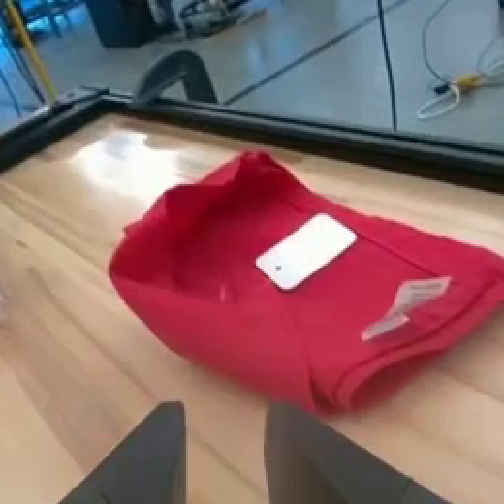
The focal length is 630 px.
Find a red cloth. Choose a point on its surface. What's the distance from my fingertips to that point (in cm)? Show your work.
Where the fingertips would meet: at (233, 422), depth ~ 10.9 cm
Red cloth: at (270, 336), depth ~ 29.0 cm
Forward = object depth - fingertip depth = 29.0 - 10.9 = 18.1 cm
Right of the fingertips ~ 3.5 cm
Down from the fingertips ~ -0.9 cm
Distance = sqrt(forward**2 + right**2 + down**2) = sqrt(18.1**2 + 3.5**2 + (-0.9)**2) = 18.5 cm
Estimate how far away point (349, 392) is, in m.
0.26
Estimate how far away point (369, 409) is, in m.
0.27
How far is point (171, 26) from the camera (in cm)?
513.3
